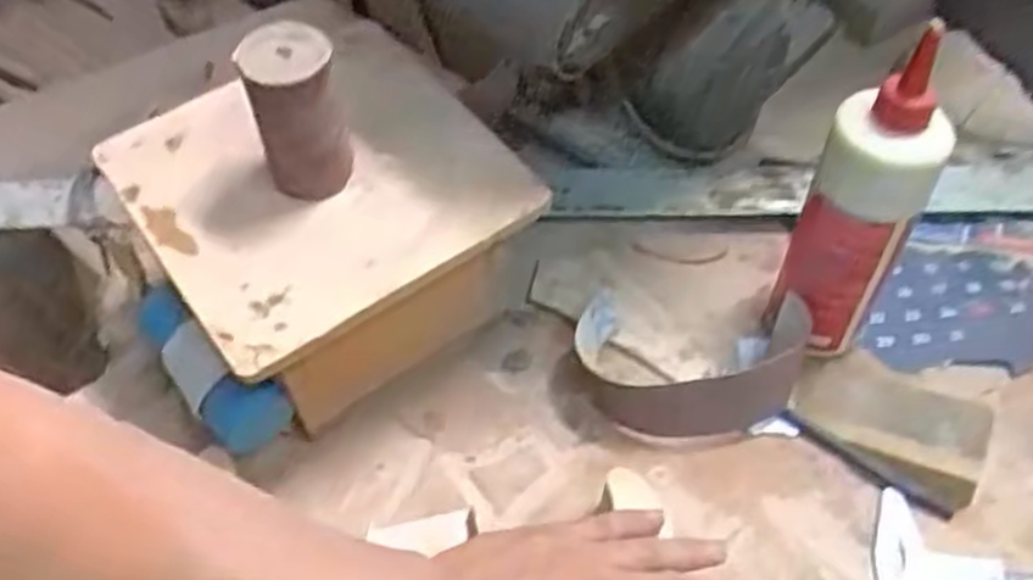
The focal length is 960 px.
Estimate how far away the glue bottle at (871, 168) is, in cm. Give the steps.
Edges: (944, 25), (810, 310)
Physical span: about 19.1 cm
Span in pixels = sqrt((944 - 810)^2 + (310 - 25)^2) = 315 px
Distance = focal length * physical span / span in pixels = 960 * 19.1 / 315 = 58.2 cm
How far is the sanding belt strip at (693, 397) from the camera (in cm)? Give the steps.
Edges: (573, 348), (806, 346)
Physical span: about 14.9 cm
Span in pixels = sqrt((806 - 573)^2 + (348 - 346)^2) = 233 px
Distance = focal length * physical span / span in pixels = 960 * 14.9 / 233 = 61.4 cm
